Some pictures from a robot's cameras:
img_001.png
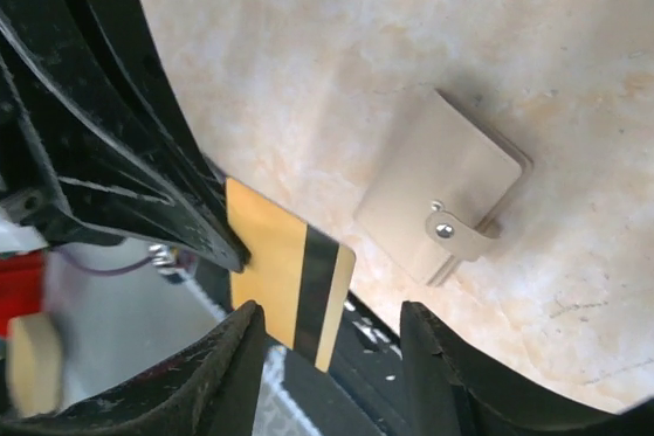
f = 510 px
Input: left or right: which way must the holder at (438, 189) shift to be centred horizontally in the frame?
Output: left
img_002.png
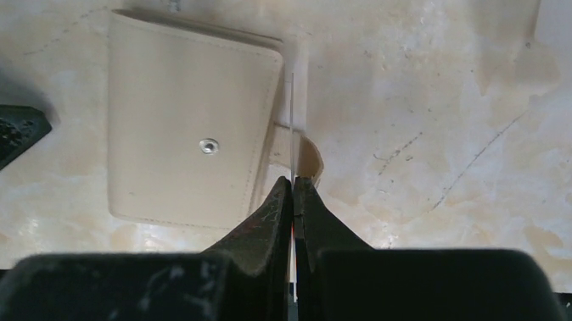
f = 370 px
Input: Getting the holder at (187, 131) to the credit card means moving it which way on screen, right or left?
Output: right
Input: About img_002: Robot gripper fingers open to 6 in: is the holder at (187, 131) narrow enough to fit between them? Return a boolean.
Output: True
